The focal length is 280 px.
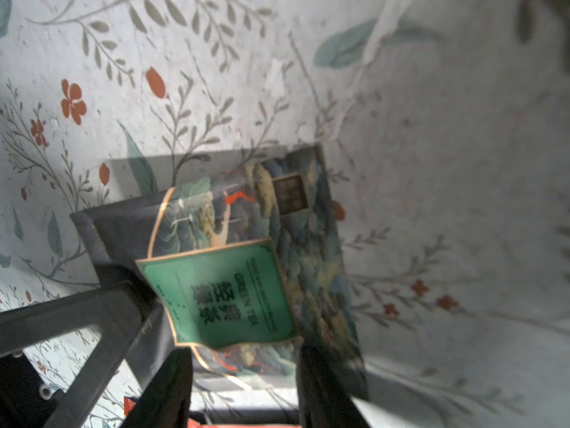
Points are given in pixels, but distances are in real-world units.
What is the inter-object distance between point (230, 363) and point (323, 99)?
0.096 meters

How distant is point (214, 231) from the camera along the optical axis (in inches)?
3.39

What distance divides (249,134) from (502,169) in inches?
2.25

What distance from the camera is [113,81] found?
0.292 feet

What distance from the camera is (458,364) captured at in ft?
0.259

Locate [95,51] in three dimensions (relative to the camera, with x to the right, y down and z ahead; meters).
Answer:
(-0.067, -0.054, 0.087)

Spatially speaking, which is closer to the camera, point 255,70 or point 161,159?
point 255,70

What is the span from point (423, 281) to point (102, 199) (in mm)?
125

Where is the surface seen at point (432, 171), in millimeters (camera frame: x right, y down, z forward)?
(31, -9, 65)

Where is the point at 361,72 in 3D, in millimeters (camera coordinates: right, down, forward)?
(16, -29, 63)

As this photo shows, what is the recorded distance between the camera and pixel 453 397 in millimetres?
83

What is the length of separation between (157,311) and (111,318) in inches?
0.74

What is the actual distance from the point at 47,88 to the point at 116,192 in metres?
0.051

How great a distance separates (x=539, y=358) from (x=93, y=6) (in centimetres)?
15.3

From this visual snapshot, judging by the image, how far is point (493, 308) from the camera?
0.071 metres

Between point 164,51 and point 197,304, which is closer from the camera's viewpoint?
point 164,51

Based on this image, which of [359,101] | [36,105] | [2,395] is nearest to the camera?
[359,101]

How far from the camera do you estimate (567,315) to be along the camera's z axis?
0.218ft

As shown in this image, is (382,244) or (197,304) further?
(197,304)

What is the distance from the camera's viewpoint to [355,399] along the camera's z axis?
0.097 m

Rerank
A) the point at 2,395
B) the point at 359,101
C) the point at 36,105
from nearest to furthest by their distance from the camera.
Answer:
the point at 359,101, the point at 2,395, the point at 36,105

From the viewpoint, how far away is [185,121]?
8.4 centimetres

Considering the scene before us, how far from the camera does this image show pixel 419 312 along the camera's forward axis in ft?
0.255
